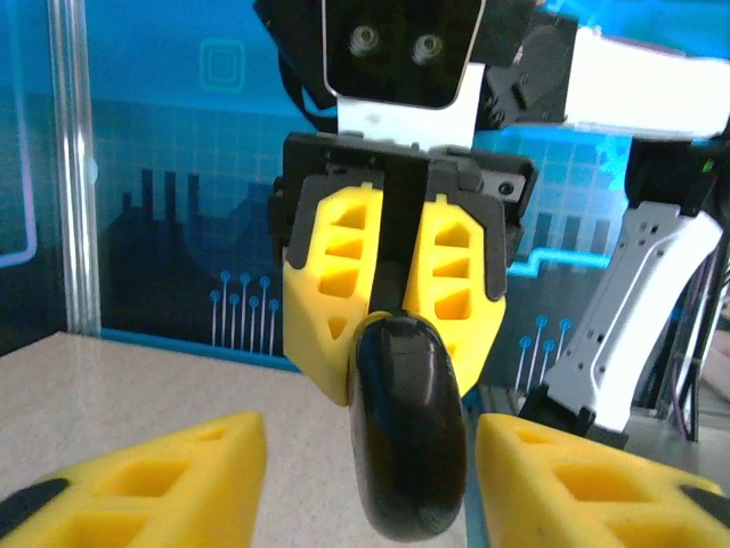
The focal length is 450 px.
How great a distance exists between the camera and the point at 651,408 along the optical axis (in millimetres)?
694

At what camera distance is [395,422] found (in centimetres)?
7.8

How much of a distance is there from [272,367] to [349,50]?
680 millimetres

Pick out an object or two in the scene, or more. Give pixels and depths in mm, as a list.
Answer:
- case (410,424): 77 mm

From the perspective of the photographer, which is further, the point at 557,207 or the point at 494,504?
the point at 557,207

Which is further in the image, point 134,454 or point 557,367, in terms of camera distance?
point 557,367

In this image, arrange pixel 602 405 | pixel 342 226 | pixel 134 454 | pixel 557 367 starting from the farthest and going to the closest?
pixel 557 367 > pixel 602 405 > pixel 342 226 > pixel 134 454

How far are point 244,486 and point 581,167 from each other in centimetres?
68.6

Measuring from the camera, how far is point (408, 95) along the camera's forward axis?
0.14 m

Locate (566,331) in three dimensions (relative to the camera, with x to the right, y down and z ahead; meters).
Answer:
(0.319, 0.092, 0.700)

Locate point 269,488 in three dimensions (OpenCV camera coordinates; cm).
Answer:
(-10.1, 22.8, 46.9)

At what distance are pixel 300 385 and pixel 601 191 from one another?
21.18 inches

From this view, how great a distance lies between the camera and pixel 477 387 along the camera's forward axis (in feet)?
2.42

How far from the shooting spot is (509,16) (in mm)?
123

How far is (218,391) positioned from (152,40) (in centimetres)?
56.3

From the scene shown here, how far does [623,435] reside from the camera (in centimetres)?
37.2

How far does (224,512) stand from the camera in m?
0.07

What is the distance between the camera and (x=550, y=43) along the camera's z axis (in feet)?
0.75
